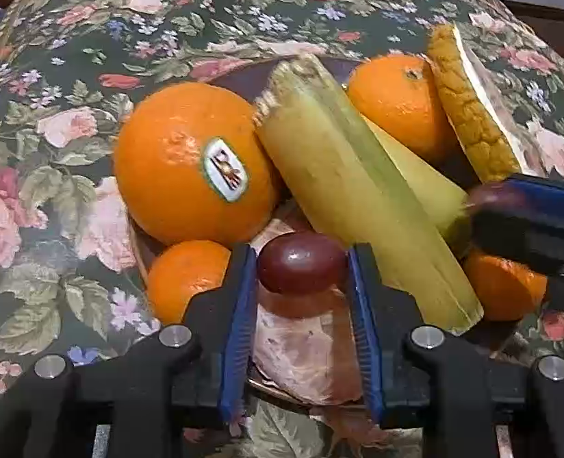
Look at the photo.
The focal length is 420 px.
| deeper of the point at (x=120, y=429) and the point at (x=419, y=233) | The point at (x=419, y=233) |
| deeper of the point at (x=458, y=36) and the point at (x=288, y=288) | The point at (x=458, y=36) |
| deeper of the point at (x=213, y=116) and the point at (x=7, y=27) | The point at (x=7, y=27) |
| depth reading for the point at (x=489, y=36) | 34 cm |
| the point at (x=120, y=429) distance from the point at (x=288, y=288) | 7 cm |
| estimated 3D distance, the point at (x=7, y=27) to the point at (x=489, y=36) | 52 cm |
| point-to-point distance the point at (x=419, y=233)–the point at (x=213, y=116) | 8 cm |
